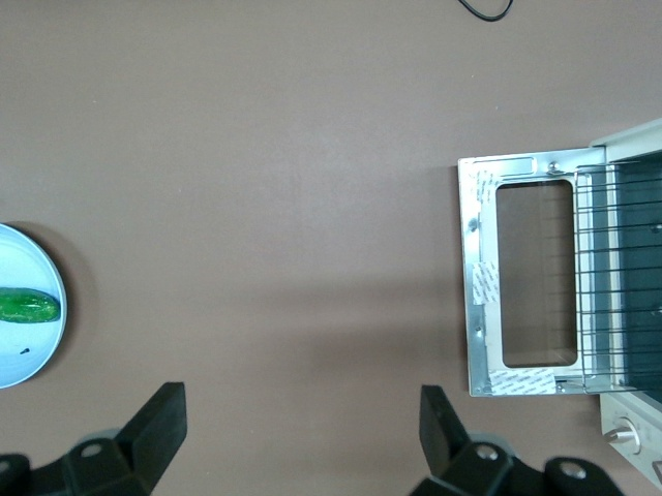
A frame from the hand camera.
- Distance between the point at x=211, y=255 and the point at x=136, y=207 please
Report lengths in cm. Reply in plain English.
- A straight line from the point at x=211, y=255 to the point at x=136, y=207 would be 12.1 centimeters long.
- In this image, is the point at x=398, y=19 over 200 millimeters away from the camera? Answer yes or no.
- Yes.
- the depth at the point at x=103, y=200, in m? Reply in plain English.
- The range from the camera to the point at x=103, y=200 is 0.532 meters.
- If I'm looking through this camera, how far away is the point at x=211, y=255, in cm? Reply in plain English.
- The point at x=211, y=255 has a depth from the camera of 52.9 centimeters.
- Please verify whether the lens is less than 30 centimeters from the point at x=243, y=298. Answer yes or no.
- No.
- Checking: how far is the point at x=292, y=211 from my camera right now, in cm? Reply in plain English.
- The camera sees the point at x=292, y=211 at a depth of 52.0 centimeters.
